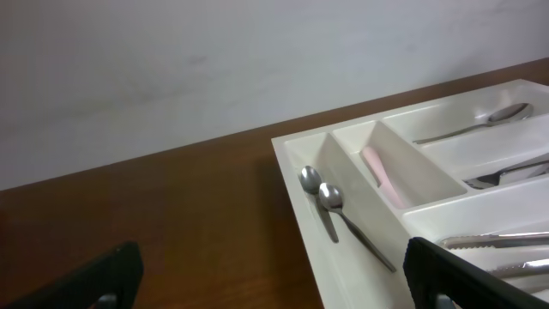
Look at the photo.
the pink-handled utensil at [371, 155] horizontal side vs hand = right
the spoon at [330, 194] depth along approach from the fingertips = 8.9 in
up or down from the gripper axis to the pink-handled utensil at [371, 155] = down
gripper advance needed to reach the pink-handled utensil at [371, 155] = 12.5 in
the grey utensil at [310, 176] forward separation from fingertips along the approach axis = 10.7 in
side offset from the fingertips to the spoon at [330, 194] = 2.8 in right
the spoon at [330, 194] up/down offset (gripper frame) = 5.1 in down
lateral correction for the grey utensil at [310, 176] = right
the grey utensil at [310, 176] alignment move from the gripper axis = 1.9 in right, 5.1 in down
